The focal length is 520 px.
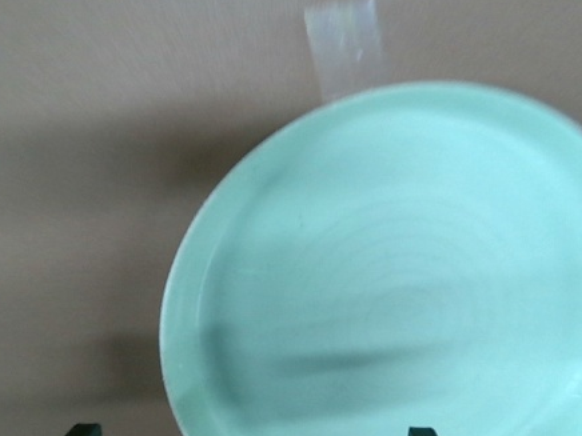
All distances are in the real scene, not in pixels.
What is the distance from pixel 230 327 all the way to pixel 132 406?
57 mm

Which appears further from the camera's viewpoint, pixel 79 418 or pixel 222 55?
pixel 79 418

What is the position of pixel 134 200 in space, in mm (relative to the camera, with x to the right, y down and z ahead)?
(-59, -6, 194)

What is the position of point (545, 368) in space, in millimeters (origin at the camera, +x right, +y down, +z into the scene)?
(113, 67, 226)

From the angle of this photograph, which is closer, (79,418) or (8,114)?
(8,114)

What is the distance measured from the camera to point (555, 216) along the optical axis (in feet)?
0.68

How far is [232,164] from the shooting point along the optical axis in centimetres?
19.4

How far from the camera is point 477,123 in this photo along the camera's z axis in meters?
0.19

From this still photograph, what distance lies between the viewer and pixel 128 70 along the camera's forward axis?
0.18 m

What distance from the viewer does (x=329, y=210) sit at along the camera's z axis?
0.653ft

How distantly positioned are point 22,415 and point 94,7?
0.17 meters

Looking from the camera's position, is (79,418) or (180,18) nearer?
(180,18)

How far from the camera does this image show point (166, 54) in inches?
7.20

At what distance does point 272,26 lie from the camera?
7.25 inches

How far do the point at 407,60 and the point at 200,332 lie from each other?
131mm

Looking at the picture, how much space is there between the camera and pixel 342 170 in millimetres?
195

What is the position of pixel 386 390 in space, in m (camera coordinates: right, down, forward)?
(0.042, 0.076, 0.224)

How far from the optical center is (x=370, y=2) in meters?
0.18

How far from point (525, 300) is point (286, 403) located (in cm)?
11.1

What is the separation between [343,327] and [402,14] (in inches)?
4.81

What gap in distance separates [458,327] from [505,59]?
10.9cm
